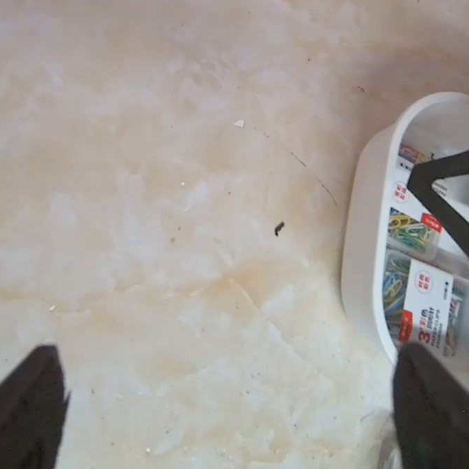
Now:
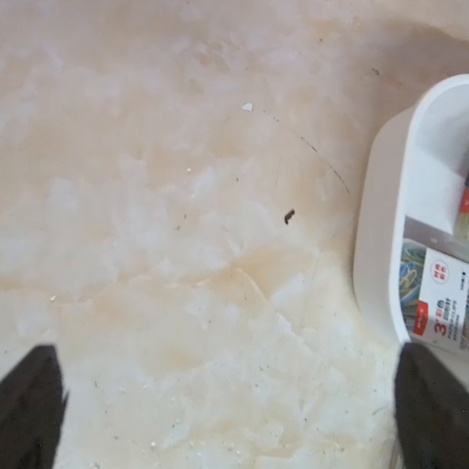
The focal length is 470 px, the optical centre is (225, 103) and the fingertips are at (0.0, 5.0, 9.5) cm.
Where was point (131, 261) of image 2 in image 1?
[127, 272]
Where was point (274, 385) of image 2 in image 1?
[265, 392]
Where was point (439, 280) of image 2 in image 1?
[423, 289]
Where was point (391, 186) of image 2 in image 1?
[375, 199]
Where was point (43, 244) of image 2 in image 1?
[43, 256]
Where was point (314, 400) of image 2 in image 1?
[304, 406]
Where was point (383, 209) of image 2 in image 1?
[368, 221]
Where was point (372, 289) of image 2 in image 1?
[359, 299]
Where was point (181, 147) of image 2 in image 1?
[176, 162]
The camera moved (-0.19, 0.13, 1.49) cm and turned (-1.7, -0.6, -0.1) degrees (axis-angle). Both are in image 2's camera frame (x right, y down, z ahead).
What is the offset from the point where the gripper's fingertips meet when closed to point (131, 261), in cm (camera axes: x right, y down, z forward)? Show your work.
In image 1: (127, 272)
Lens distortion: small
Without the rotation = (127, 272) rotated by (1.7, 0.6, 0.1) degrees = (133, 256)
Parallax in y = 256 - 261 = -5 px, too small to triangulate
Depth ≈ 27.2 cm
Right of the camera ≈ -5.5 cm
Down from the camera ≈ 8.5 cm
Offset = (right, down, depth) - fingertips = (-5.5, 8.5, 27.2) - (0.0, 5.0, 9.5) = (-5.5, 3.5, 17.7) cm
Would closing now pinch that exact spot? no
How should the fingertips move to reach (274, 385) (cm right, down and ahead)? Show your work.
In image 1: (265, 392)
Lens distortion: small
Without the rotation = (265, 392) rotated by (1.7, 0.6, 0.1) degrees = (269, 373)
Parallax in y = 373 - 385 = -12 px
Pixels from centre = 373 - 103 = 270 px
Depth = (focal length · move down - pixels from centre · move ahead) / parallax = (470 · 0.13 - 270 · 1.49) / (-12) = (61.1 - 402.3) / (-12) = -341.2 / (-12) = 28.4 cm
Right of the camera ≈ 3.0 cm
Down from the camera ≈ 16.0 cm
Offset = (right, down, depth) - fingertips = (3.0, 16.0, 28.4) - (0.0, 5.0, 9.5) = (3.0, 11.0, 18.9) cm
Would closing now pinch that exact spot? no
